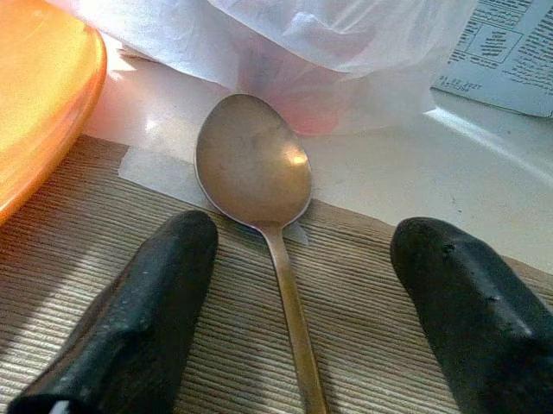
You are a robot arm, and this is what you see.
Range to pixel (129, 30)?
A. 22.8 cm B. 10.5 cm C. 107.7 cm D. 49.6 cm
B
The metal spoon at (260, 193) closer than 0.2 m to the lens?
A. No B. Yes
B
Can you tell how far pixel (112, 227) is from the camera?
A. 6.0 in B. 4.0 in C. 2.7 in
B
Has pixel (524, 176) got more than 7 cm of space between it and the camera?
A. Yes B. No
A
